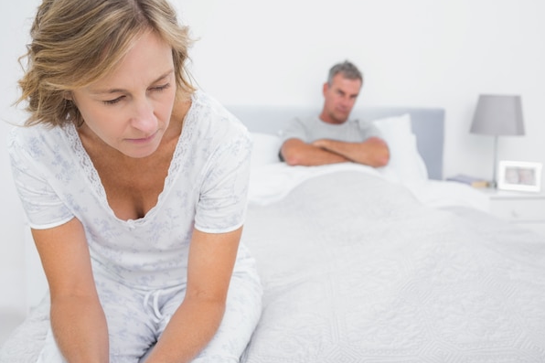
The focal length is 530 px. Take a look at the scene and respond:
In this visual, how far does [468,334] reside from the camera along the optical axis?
109 centimetres

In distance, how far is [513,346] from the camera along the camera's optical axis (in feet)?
3.45

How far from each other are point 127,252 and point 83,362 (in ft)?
0.95

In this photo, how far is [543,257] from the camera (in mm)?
1616

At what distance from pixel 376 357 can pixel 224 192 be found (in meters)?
0.44

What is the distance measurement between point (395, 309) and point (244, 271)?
355 millimetres

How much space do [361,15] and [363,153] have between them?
1.02m

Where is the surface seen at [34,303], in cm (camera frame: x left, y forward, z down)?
(111, 248, 57)

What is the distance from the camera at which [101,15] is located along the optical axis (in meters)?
0.80

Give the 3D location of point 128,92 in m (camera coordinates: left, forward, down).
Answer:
(0.23, 0.85, -0.14)

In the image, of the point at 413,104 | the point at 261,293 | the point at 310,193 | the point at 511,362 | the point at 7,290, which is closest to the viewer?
the point at 511,362

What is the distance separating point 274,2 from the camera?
3.02 metres

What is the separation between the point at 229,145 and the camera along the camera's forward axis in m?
1.04

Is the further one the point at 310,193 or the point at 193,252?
the point at 310,193

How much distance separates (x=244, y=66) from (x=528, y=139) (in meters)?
1.93

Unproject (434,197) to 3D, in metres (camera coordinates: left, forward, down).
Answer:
(-0.73, 2.39, 0.07)

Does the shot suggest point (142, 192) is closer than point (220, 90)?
Yes

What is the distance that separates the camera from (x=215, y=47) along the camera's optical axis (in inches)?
117

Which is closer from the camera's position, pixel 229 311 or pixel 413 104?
pixel 229 311

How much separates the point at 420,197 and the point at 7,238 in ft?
6.64

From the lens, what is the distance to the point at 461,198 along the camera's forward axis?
238 cm

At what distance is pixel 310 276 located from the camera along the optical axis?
144 cm

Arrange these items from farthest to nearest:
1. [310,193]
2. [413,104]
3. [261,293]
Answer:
[413,104] → [310,193] → [261,293]
